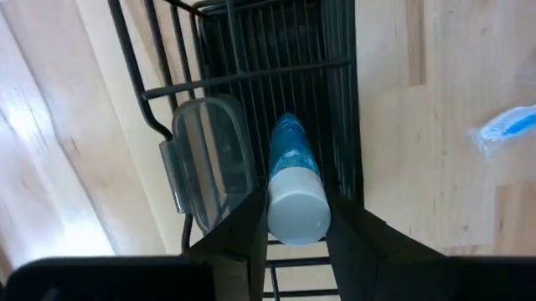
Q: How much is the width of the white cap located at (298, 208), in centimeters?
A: 1.9 centimeters
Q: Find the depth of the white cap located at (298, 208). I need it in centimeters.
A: 8.8 centimeters
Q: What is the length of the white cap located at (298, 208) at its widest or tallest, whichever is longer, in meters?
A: 0.028 meters
